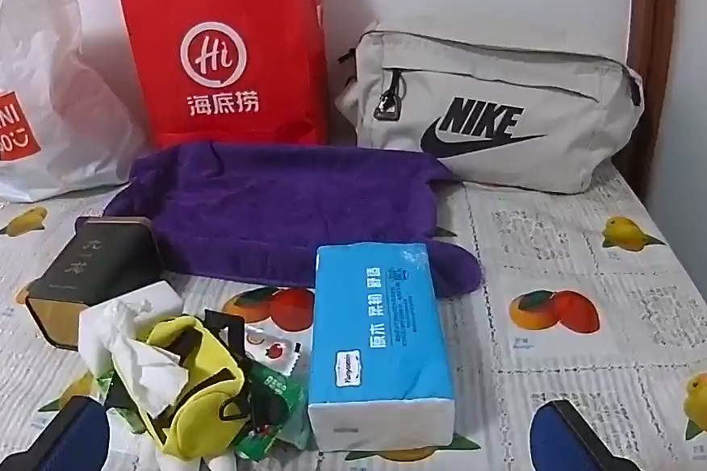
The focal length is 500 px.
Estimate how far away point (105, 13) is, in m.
0.63
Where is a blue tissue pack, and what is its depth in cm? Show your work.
Position in the image: (379, 360)
Opposite edges: (312, 346), (445, 346)
Size in the image = 445 - 312 = 133 px
Actual size: about 8.4 cm
Distance = focal length * actual size / size in the image = 500 * 8.4 / 133 = 31.6 cm
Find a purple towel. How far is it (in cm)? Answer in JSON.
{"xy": [231, 210], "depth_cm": 55.1}
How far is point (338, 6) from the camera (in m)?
0.63
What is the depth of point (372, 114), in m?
0.58
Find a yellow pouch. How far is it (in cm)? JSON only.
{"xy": [204, 422], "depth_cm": 28.0}
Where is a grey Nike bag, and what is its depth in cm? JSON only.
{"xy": [513, 105], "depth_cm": 51.5}
